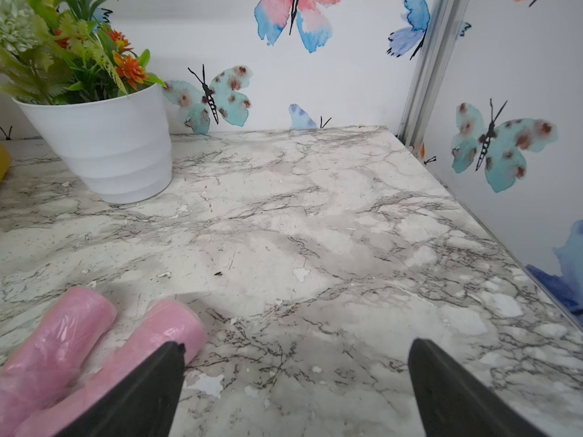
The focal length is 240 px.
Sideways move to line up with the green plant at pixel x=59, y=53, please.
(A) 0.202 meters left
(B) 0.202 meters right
A
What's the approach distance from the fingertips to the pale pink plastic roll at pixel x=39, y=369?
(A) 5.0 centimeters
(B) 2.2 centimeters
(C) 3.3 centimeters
C
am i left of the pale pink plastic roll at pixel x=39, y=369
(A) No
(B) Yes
A
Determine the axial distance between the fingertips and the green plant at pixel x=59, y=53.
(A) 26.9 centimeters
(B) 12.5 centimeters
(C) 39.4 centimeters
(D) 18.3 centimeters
D
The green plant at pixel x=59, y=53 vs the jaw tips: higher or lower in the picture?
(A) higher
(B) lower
A
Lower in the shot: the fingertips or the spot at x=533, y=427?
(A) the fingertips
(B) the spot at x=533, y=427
B
